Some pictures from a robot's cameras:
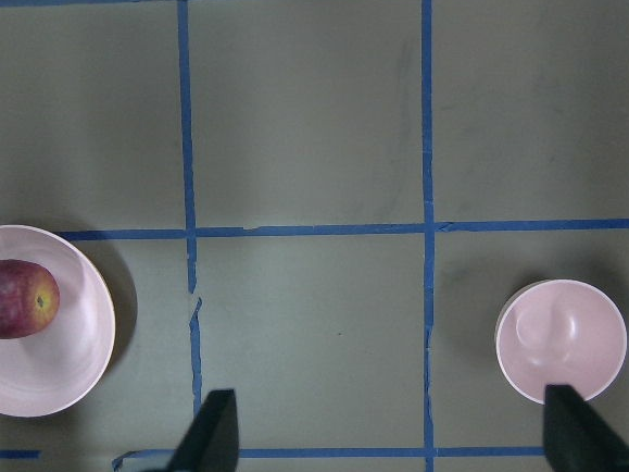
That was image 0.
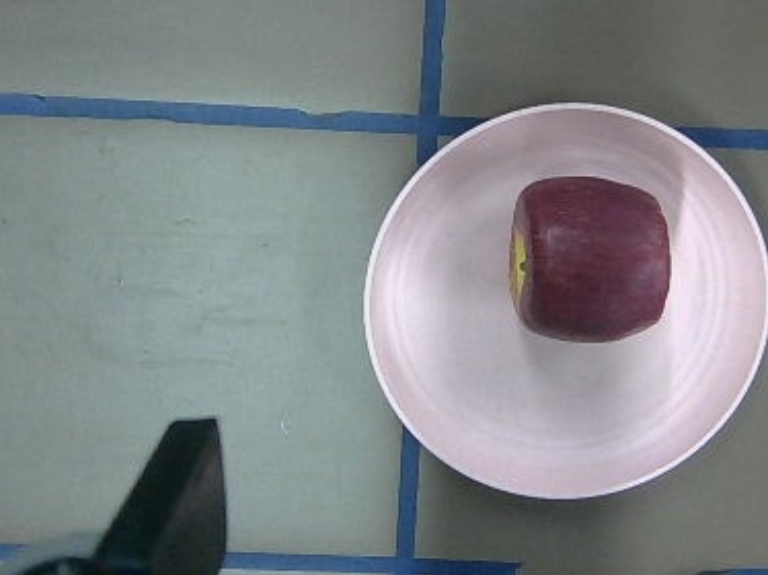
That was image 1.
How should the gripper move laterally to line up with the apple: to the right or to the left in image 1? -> Right.
